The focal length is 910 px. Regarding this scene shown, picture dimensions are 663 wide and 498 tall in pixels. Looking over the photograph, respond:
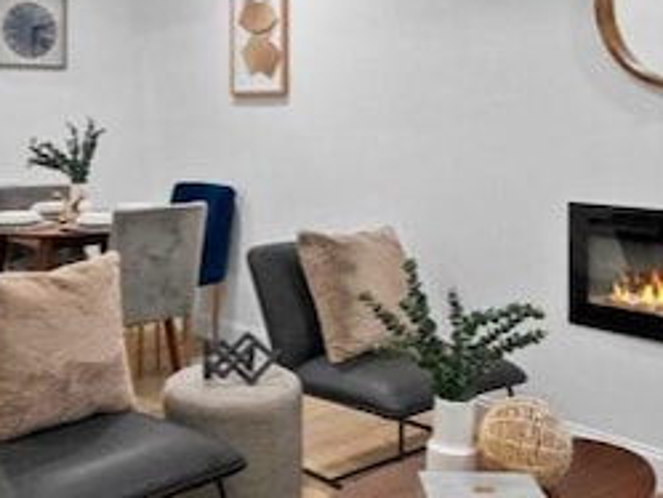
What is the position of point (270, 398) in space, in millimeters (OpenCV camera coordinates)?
(-188, 433, 2773)

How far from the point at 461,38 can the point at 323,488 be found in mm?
1844

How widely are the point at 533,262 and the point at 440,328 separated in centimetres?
57

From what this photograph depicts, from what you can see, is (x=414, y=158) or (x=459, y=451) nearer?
(x=459, y=451)

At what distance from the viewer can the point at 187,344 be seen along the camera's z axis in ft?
16.7

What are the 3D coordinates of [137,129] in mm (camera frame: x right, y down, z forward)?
(-1259, -778, 5736)

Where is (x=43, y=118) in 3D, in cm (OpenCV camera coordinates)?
(-177, -80, 541)

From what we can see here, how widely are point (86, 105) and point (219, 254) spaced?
1398 mm

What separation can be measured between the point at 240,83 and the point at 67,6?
138 cm

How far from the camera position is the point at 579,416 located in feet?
11.6

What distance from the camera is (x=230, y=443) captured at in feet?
8.96

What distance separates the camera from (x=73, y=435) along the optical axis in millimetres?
2398

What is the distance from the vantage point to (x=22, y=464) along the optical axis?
2.23m

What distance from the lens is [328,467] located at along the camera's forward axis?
3.45 metres

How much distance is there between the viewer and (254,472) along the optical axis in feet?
9.14

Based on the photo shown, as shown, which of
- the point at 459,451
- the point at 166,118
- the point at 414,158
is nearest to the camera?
the point at 459,451

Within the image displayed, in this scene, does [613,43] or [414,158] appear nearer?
[613,43]

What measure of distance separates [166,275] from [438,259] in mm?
1240

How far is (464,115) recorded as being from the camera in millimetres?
3768

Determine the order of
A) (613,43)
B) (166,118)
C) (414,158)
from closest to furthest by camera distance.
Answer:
(613,43) → (414,158) → (166,118)

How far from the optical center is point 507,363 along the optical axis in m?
3.44

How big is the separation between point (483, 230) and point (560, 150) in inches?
19.1

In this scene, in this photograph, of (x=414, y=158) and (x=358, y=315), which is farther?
(x=414, y=158)
